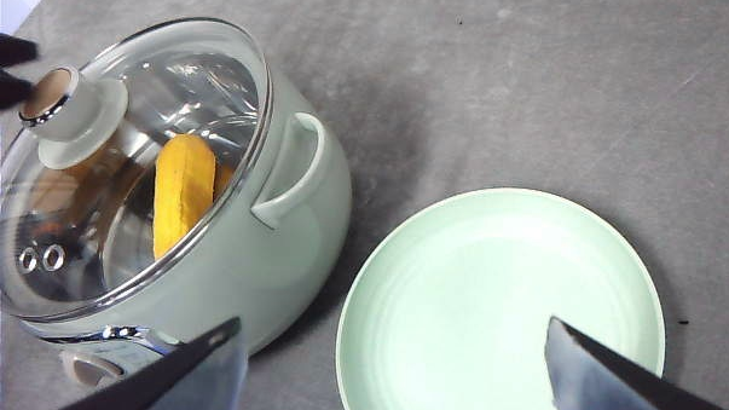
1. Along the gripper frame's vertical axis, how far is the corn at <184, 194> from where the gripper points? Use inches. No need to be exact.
2 inches down.
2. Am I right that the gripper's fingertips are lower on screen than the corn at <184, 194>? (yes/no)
Yes.
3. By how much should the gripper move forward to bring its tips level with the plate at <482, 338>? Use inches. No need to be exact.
About 7 inches.
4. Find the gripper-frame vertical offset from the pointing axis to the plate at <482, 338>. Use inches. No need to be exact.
5 inches down.
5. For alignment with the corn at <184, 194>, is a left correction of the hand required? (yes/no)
Yes.
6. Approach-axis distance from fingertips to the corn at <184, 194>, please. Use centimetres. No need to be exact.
About 27 centimetres.
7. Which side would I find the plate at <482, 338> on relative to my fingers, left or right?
Right.
